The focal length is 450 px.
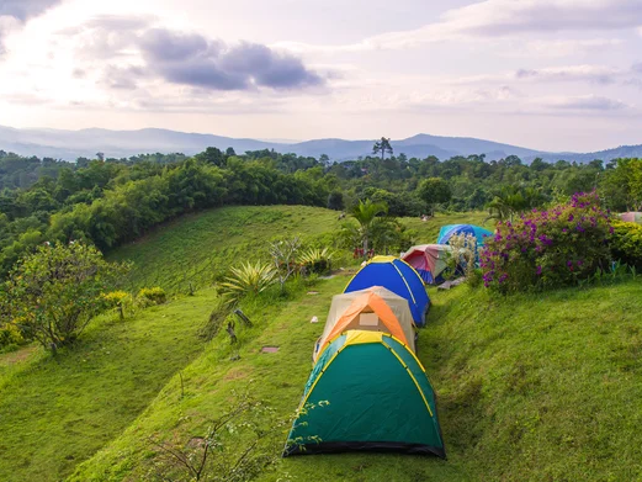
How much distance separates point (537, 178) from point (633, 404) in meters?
68.2

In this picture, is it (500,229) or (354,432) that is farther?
(500,229)

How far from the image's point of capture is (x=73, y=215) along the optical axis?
38232mm

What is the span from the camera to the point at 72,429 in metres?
9.47

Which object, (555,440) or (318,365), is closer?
(555,440)

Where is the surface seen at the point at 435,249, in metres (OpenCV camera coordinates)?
(3.88, 0.29, 15.20)

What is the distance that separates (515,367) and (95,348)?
12.3 metres

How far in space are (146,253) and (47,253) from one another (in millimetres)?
25581

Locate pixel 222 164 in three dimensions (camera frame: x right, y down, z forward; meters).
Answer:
(-12.35, -9.57, 56.69)

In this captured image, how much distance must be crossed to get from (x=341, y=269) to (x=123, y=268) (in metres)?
8.60

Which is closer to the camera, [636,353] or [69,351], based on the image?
[636,353]

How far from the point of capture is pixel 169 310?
18.3 metres

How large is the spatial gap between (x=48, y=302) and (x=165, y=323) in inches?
160

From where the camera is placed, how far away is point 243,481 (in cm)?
396

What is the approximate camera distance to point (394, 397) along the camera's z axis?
6.54 metres

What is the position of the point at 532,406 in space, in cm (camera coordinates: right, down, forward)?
(294, 229, 621)

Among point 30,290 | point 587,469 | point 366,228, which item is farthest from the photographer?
point 366,228

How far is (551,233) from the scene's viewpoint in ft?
29.3

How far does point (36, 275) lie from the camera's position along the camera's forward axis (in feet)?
43.0

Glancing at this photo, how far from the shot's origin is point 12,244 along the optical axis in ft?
117

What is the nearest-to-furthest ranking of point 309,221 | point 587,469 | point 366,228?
point 587,469 → point 366,228 → point 309,221

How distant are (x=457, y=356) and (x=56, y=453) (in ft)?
25.9

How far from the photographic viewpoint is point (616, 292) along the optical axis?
25.7 ft
